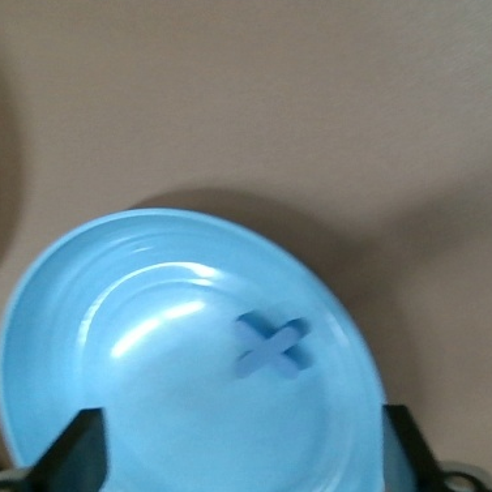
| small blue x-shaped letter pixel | (273, 343) |
